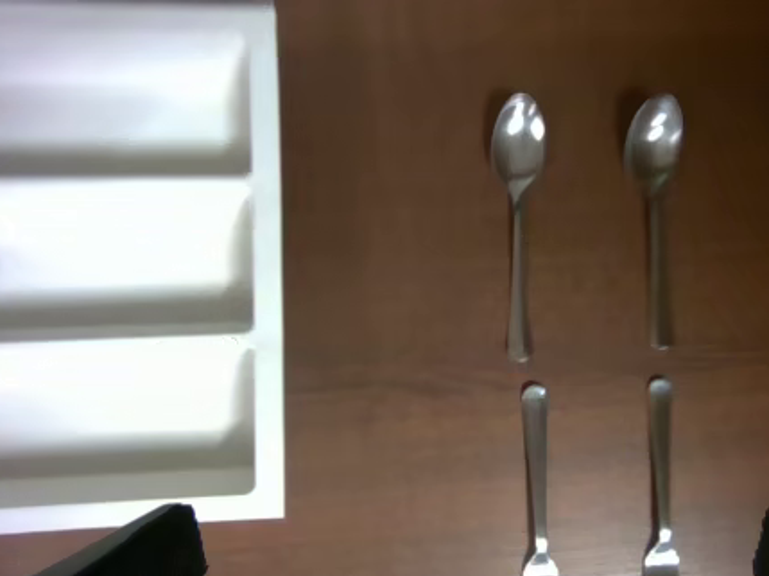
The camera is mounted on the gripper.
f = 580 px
Query: Would shoving the shiny steel cutlery handle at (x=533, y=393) rightward bring it closer to the middle of the picture?
Result: No
Query: From the middle of the image, which direction, left or right, should a sideways sweep go so that it reaches the border having never met the shiny steel cutlery handle?
Result: Left
